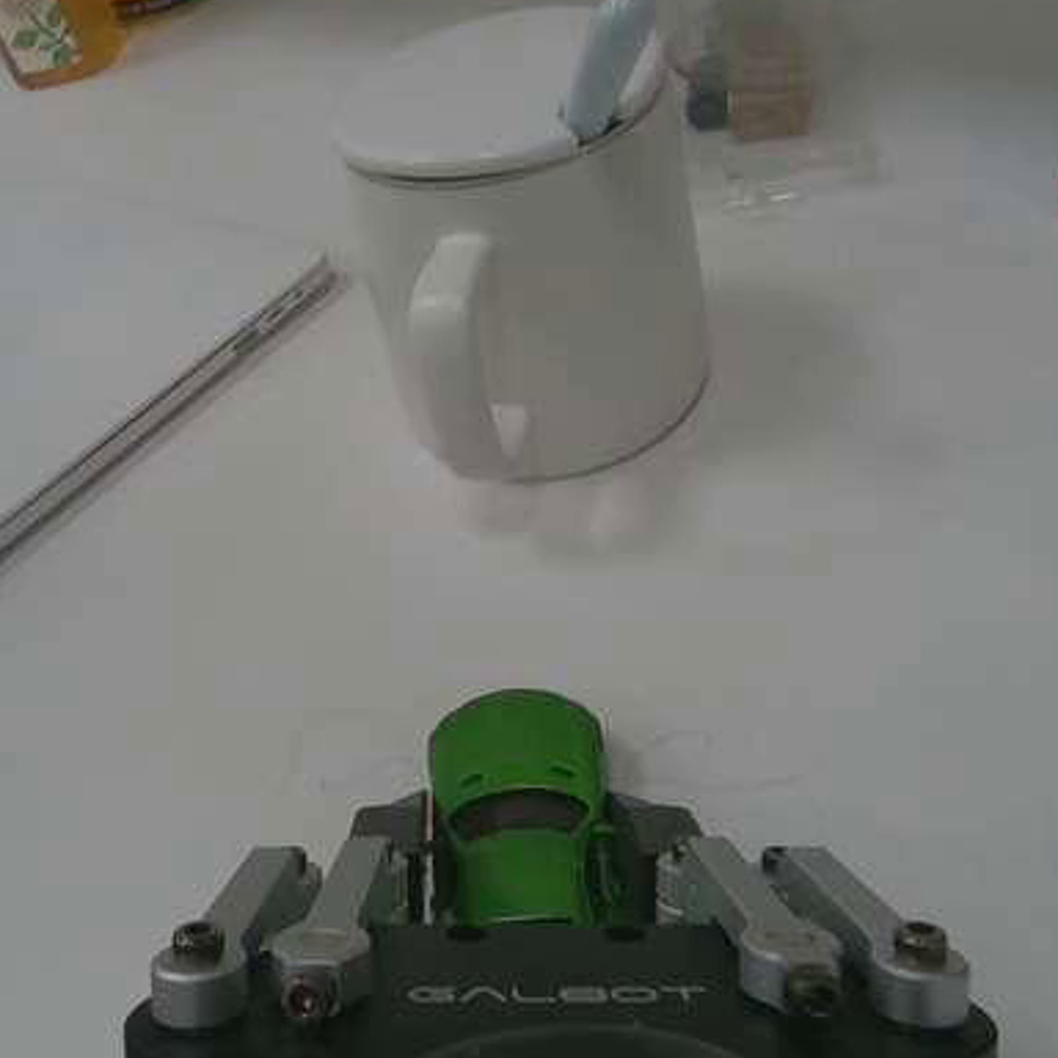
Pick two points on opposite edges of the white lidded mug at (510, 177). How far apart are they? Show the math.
True size ≈ 12.1 cm
Edges: (490, 15), (548, 480)
Size in pixels = sqrt((548 - 490)^2 + (480 - 15)^2) = 469 px
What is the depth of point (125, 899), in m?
0.238
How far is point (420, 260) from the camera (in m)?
0.255
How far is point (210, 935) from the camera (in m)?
0.127
